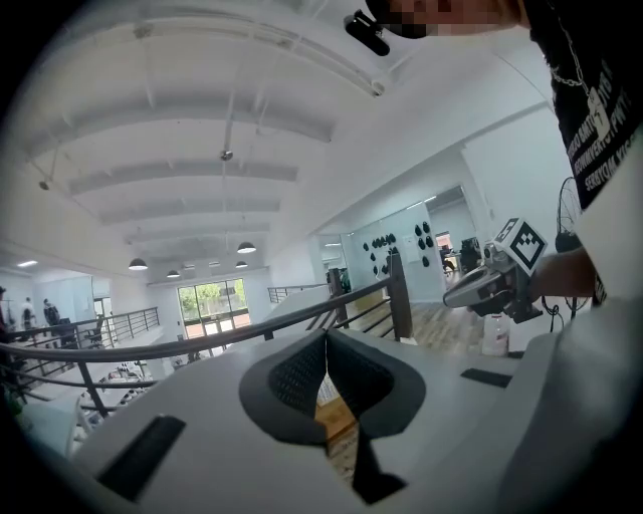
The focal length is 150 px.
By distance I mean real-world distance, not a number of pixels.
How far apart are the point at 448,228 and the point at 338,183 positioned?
18.207 feet

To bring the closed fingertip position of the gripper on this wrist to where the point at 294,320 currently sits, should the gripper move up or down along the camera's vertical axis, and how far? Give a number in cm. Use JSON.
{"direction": "down", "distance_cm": 40.0}

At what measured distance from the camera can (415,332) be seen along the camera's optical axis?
2.033m

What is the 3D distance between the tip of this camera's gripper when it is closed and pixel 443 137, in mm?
1947

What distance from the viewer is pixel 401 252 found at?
362.1 cm

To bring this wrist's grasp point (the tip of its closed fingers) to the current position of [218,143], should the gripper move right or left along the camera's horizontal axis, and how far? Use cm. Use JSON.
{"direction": "left", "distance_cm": 188.7}

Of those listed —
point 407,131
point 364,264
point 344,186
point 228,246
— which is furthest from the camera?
point 228,246

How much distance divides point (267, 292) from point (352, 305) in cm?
386.2

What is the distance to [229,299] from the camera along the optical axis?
5750 millimetres

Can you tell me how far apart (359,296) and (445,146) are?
1733 mm

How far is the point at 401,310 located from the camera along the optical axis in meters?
1.732

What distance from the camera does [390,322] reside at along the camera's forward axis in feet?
9.209

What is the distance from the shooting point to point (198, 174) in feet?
7.610

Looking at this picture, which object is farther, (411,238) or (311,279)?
(311,279)

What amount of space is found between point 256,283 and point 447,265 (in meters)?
8.064

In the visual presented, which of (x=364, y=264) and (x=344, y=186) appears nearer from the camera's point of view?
(x=344, y=186)

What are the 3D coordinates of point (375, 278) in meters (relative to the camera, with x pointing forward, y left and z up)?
(4.392, -1.541, -0.684)

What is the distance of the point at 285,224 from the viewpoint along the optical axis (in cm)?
443.0

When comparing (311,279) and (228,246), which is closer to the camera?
(311,279)

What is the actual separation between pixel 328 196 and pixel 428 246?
2484mm

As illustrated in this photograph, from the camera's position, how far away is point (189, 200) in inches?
122.38

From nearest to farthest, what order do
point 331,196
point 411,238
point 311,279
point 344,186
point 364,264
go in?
point 344,186
point 331,196
point 411,238
point 311,279
point 364,264

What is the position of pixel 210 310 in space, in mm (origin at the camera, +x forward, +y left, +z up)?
(5342, 4781, -2324)

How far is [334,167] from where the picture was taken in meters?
2.452

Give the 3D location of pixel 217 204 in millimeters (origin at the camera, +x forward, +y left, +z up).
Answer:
(3730, 3056, 1488)

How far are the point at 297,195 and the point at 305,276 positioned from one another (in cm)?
218.0

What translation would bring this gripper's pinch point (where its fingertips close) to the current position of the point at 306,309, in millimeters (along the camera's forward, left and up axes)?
(971, 132, -345)
